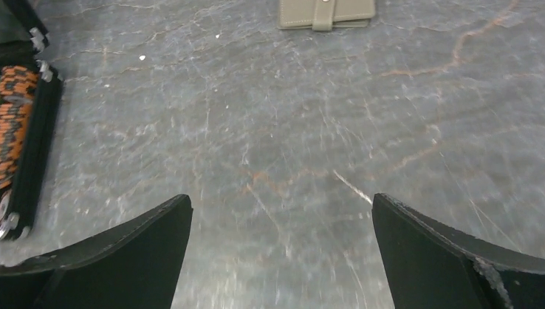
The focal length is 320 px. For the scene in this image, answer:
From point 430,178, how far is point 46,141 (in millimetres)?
425

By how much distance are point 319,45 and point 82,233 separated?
1.086 feet

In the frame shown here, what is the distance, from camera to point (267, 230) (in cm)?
30.9

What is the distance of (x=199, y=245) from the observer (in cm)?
31.7

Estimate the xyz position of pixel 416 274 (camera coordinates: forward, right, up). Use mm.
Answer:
(98, 46, -38)

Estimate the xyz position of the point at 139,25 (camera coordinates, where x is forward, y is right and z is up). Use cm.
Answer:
(42.0, -17.1, 16.6)

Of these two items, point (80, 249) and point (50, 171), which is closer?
point (80, 249)

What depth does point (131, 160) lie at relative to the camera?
1.183ft

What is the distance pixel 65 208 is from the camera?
0.36m

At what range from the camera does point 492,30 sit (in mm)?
332

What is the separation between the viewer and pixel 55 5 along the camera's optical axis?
45.8cm

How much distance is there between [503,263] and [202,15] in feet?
1.36

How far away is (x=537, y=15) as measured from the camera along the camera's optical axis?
32.9 cm

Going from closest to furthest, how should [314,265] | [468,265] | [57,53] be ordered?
[468,265]
[314,265]
[57,53]

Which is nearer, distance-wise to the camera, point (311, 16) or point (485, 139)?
point (485, 139)

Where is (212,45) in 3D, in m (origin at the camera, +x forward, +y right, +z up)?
(0.390, -0.072, 0.131)

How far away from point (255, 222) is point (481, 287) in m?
0.26

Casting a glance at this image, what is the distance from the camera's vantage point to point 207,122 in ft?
1.18

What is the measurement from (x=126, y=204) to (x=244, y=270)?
14.8cm

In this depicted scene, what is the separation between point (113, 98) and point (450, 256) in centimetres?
40.3

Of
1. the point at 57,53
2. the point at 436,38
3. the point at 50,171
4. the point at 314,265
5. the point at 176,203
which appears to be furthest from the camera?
the point at 57,53

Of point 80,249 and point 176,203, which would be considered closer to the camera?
point 80,249

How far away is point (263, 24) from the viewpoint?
387 mm
